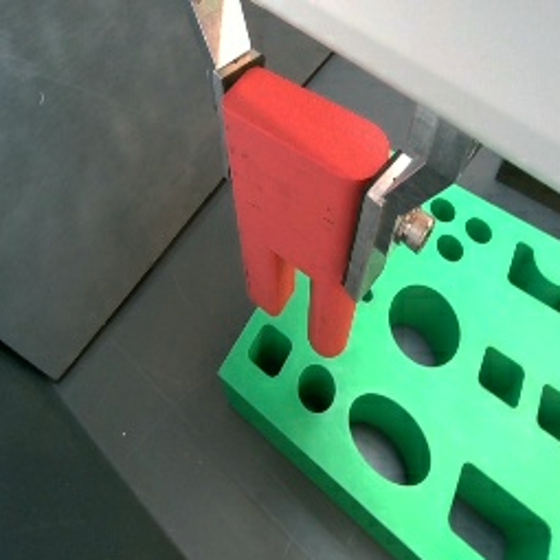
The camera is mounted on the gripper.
The depth gap between the spot at (18, 508) and the farther spot at (143, 258) is 6.9in.
The direct distance between the spot at (66, 317) and the spot at (47, 110) works out to 5.3in.
Along the camera's viewing axis, the spot at (367, 536) is 9.8in out.
Between the spot at (143, 258) and the spot at (367, 536), the distance is 10.6in.
